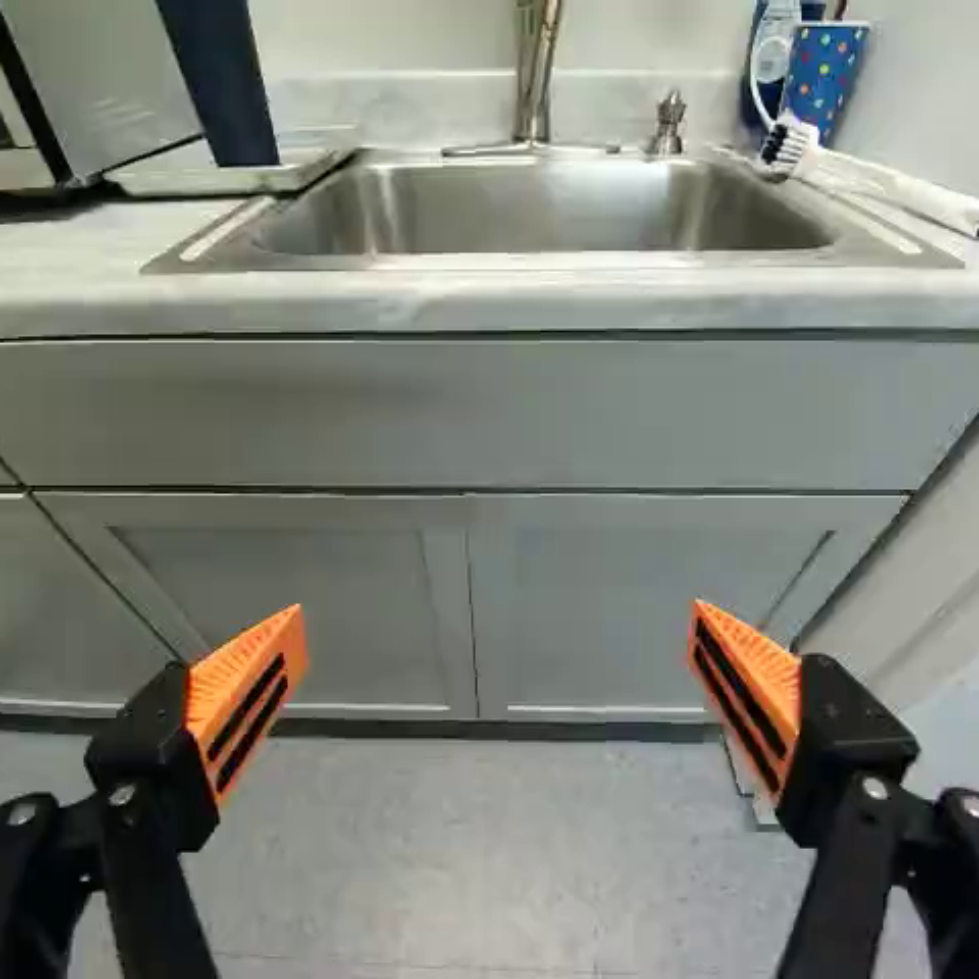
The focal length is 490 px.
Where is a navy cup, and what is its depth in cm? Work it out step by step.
Position in the image: (221, 78)
Edge pixels: (188, 88), (260, 73)
Size in pixels = √((260 - 188)² + (88 - 73)²) = 74 px
True size ≈ 7.7 cm
Distance = focal length · true size / size in pixels = 490 · 7.7 / 74 = 51.0 cm
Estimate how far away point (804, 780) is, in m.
0.114
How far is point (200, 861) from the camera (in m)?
0.829
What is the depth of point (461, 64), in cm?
72.8
